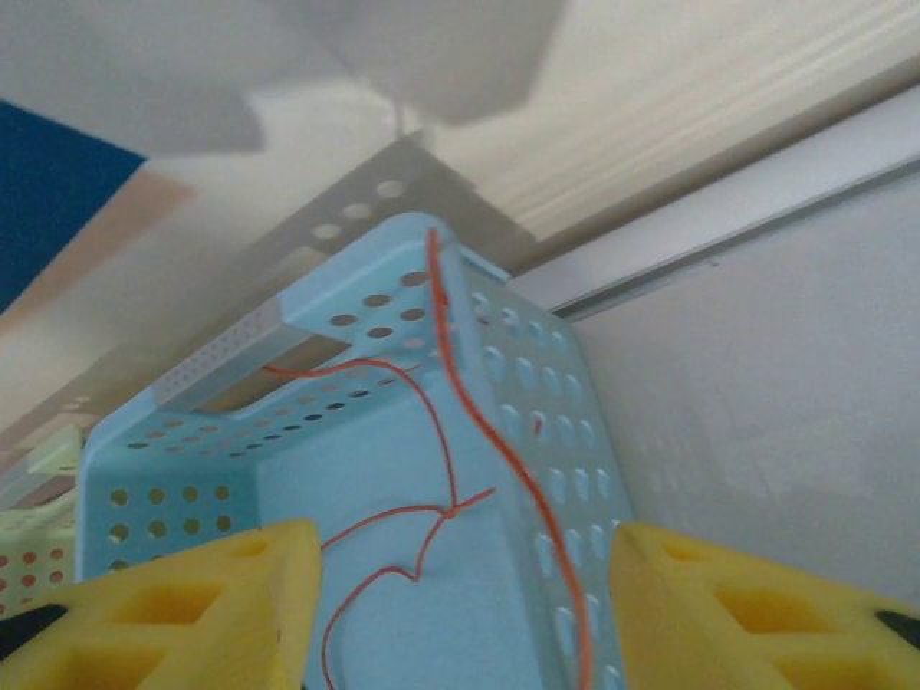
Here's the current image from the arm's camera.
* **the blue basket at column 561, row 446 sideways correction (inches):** right: 1.0
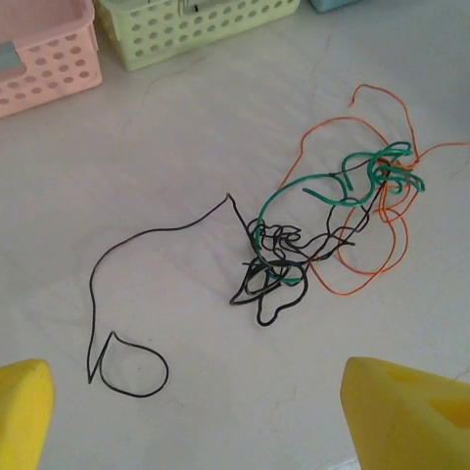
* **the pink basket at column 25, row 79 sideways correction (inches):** left: 5.5
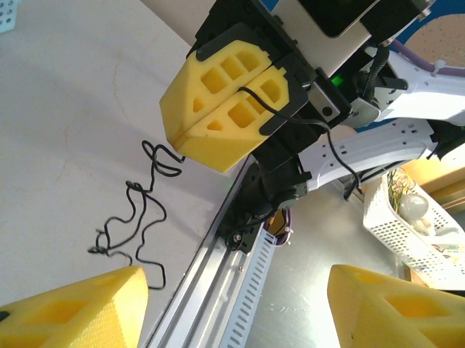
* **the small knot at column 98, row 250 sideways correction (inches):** left: 6.9
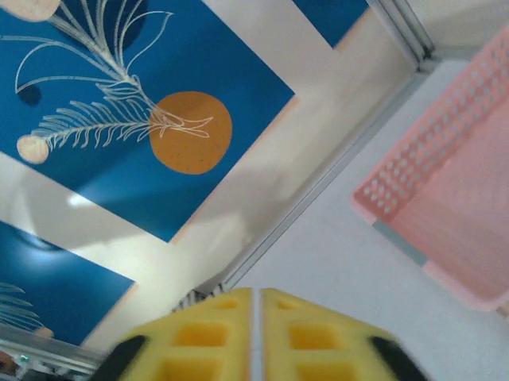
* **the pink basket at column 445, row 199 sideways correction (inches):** right: 9.5
